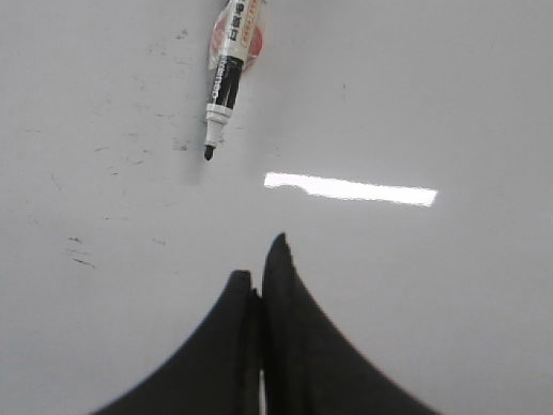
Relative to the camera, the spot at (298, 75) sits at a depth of 12.7 inches.
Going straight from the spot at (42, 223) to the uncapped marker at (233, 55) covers 5.8 inches.
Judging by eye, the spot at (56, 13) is 12.1 inches from the camera.
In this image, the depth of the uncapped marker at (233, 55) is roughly 11.6 inches.
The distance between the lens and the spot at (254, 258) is 12.5 inches.
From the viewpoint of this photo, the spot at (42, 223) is 12.0 inches away.
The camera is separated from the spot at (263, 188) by 12.6 inches.
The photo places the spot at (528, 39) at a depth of 13.3 inches.
